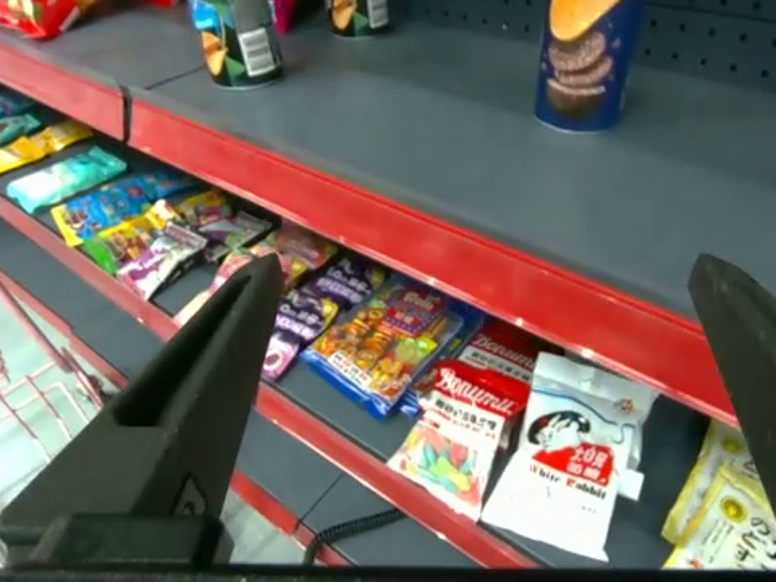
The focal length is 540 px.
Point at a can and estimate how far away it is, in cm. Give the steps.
Position in the image: (590, 33)
Opposite edges: (541, 52), (628, 70)
Size in the image = √((628 − 541)² + (70 − 52)²) = 89 px
Real size ≈ 5.9 cm
Distance = focal length × real size ÷ size in the image = 540 × 5.9 ÷ 89 = 35.8 cm
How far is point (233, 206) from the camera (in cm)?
108.1
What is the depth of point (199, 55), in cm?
53.0
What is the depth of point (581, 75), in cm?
35.3
